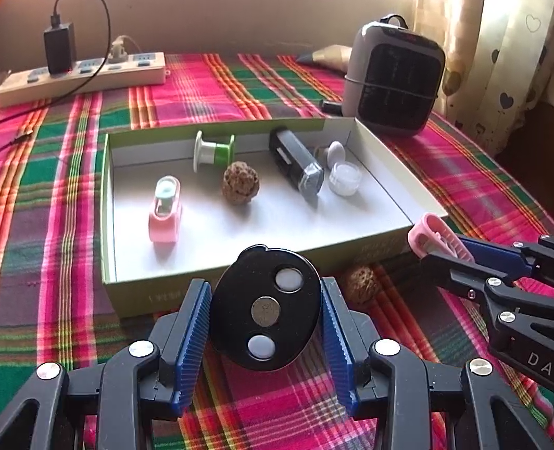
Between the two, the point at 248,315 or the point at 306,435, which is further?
the point at 306,435

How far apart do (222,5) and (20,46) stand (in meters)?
0.399

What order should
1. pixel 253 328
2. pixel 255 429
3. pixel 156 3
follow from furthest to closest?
pixel 156 3, pixel 255 429, pixel 253 328

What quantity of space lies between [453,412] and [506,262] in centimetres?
12.4

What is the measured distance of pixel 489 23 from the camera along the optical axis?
0.588m

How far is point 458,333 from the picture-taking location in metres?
0.195

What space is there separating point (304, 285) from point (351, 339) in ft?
0.108

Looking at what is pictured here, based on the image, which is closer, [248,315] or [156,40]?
[248,315]

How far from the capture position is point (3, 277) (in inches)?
6.21

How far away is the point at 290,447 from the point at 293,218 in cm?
16.1

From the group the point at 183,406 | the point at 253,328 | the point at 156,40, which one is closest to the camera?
the point at 183,406

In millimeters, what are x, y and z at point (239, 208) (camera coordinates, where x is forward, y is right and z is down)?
(241, -28, -12)

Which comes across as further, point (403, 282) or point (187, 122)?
point (187, 122)

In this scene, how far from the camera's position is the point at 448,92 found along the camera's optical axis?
1.636ft

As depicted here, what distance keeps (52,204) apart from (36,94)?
0.237 meters

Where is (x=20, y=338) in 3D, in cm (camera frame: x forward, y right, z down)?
(13.6, -15.0, 7.1)

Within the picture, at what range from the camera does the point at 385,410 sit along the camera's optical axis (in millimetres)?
68

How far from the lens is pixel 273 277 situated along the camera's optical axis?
0.116m

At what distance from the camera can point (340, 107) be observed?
0.392 m

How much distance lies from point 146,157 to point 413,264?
23.6cm

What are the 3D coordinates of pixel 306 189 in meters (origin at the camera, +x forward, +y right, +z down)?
(0.257, 0.024, -0.029)

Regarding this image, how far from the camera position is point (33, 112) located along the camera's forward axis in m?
0.300

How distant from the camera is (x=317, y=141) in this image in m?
0.314
